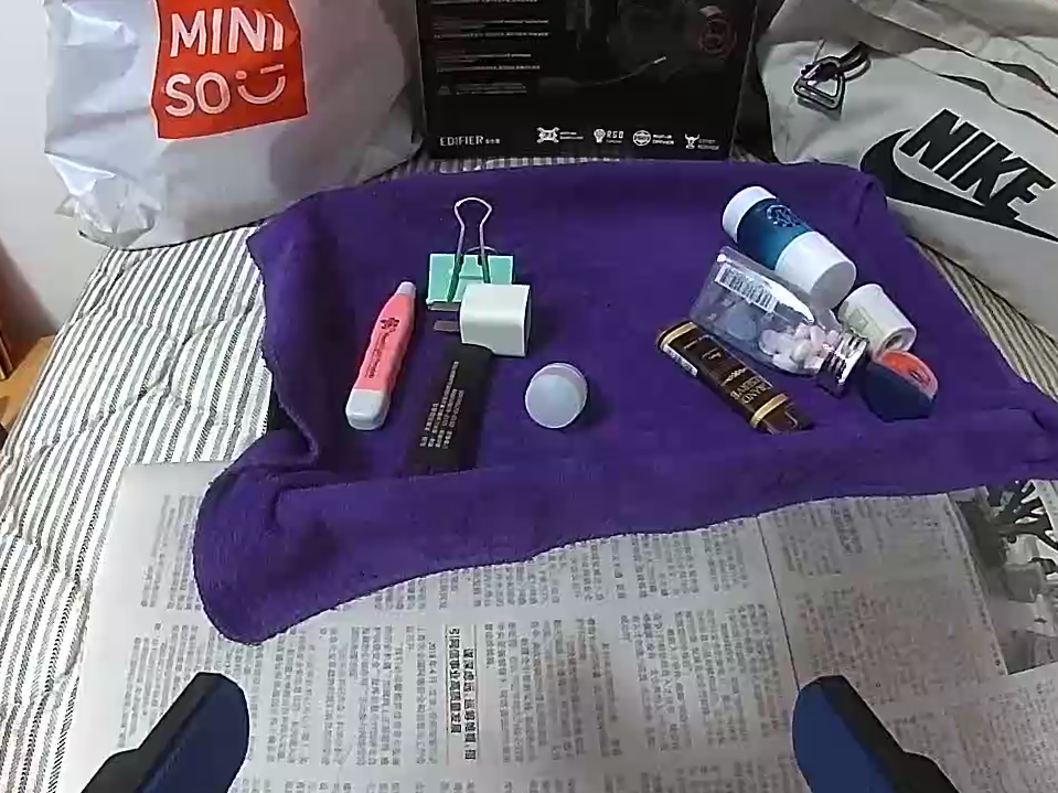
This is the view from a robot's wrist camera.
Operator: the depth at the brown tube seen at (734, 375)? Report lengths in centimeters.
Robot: roughly 28.5 centimeters
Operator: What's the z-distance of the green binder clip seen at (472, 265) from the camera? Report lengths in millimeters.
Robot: roughly 318 millimeters
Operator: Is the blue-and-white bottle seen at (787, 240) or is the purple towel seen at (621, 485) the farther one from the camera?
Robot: the blue-and-white bottle
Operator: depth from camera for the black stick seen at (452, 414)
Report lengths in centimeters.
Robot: roughly 27.2 centimeters
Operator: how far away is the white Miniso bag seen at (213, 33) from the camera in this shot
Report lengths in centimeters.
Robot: roughly 26.0 centimeters
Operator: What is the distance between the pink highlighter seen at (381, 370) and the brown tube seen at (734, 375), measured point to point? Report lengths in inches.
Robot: roughly 6.1 inches
